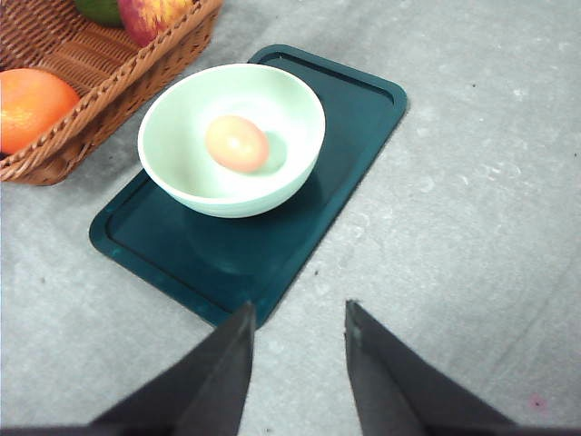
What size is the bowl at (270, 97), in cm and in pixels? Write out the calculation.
Actual size ≈ 13.0 cm
Opposite edges: (138, 140), (322, 140)
Size in pixels = 322 − 138 = 184 px
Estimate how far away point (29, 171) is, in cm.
29.8
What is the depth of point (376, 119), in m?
0.369
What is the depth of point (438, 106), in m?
0.377
